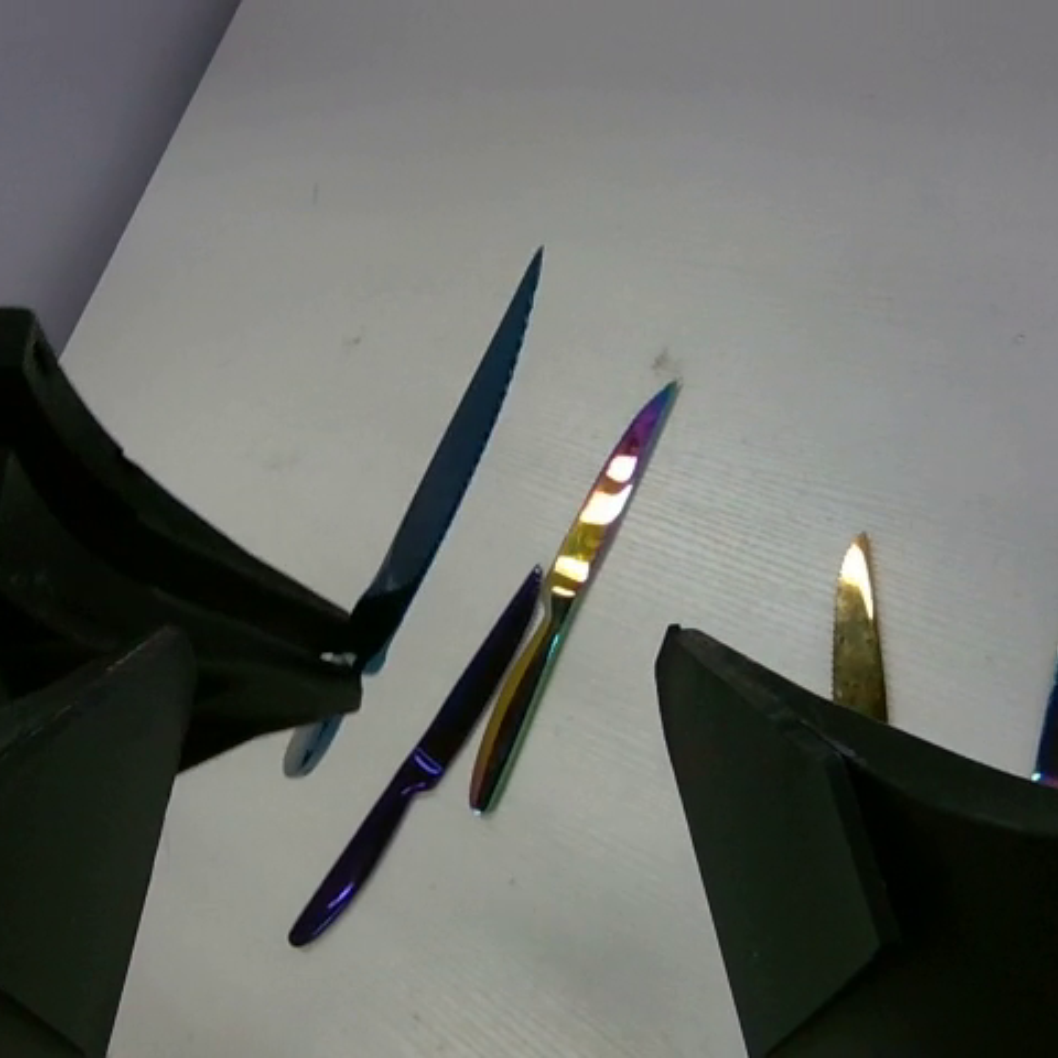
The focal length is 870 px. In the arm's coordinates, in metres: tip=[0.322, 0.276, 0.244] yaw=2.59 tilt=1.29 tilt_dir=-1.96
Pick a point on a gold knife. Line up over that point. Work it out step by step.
Gold knife: pixel (856, 629)
Spot straight below the gripper: (729, 778)
Error right in the picture ~ 0.056 m
Error up in the picture ~ 0.052 m
Picture right, in the arm's axes = (cos(yaw), sin(yaw)) = (cos(2.59), sin(2.59)) = (-0.852, 0.524)
Picture up, in the arm's axes = (-sin(yaw), cos(yaw)) = (-0.524, -0.852)
Move = error right * picture right + error up * picture up = 0.056 * (-0.852, 0.524) + 0.052 * (-0.524, -0.852) = (-0.075, -0.015) m
New position = tip + move = (0.322, 0.276) + (-0.075, -0.015) = (0.247, 0.261) m
Length of the move = sqrt((-0.075)**2 + (-0.015)**2) = 0.076 m
Lined up before moving (within 0.02 m)? 0.076 >= 0.02, so no
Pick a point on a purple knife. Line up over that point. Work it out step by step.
Purple knife: pixel (428, 761)
Spot straight below the gripper: (729, 778)
Error right in the picture ~ -0.135 m
Error up in the picture ~ 0.015 m
Picture right, in the arm's axes = (cos(yaw), sin(yaw)) = (cos(2.59), sin(2.59)) = (-0.852, 0.524)
Picture up, in the arm's axes = (-sin(yaw), cos(yaw)) = (-0.524, -0.852)
Move = error right * picture right + error up * picture up = -0.135 * (-0.852, 0.524) + 0.015 * (-0.524, -0.852) = (0.107, -0.084) m
New position = tip + move = (0.322, 0.276) + (0.107, -0.084) = (0.429, 0.192) m
Length of the move = sqrt(0.107**2 + (-0.084)**2) = 0.136 m
Lined up before moving (within 0.02 m)? 0.136 >= 0.02, so no
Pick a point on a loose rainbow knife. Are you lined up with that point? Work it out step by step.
Loose rainbow knife: pixel (583, 576)
Spot straight below the gripper: (729, 778)
Error right in the picture ~ -0.053 m
Error up in the picture ~ 0.093 m
Picture right, in the arm's axes = (cos(yaw), sin(yaw)) = (cos(2.59), sin(2.59)) = (-0.852, 0.524)
Picture up, in the arm's axes = (-sin(yaw), cos(yaw)) = (-0.524, -0.852)
Move = error right * picture right + error up * picture up = -0.053 * (-0.852, 0.524) + 0.093 * (-0.524, -0.852) = (-0.004, -0.107) m
New position = tip + move = (0.322, 0.276) + (-0.004, -0.107) = (0.318, 0.169) m
Length of the move = sqrt((-0.004)**2 + (-0.107)**2) = 0.107 m
Lined up (within 0.02 m)? 0.107 >= 0.02, so no
